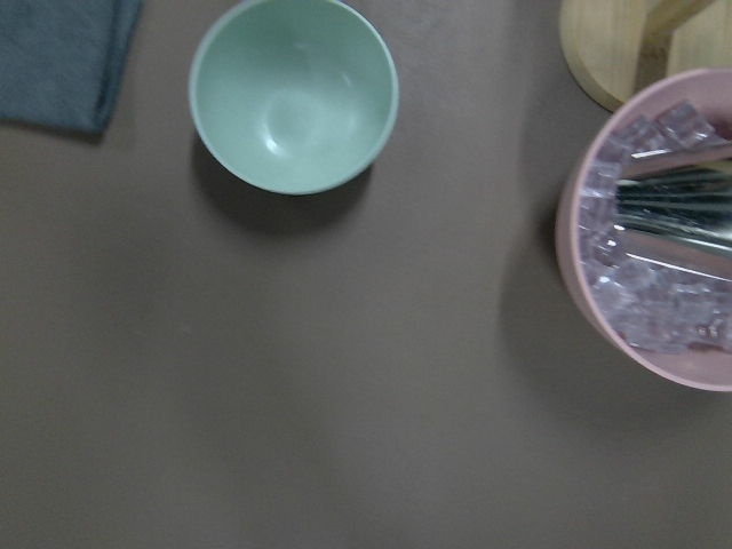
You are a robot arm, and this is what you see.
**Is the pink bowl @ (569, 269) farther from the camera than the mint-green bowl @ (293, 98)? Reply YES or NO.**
NO

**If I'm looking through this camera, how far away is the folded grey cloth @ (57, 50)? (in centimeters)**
Roughly 37.9 cm

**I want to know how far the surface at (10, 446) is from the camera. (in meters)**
Roughly 0.381 m

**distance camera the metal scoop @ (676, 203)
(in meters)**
Roughly 0.338 m

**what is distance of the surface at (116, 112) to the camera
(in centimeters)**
Roughly 38.9 cm

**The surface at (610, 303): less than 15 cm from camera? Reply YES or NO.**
NO

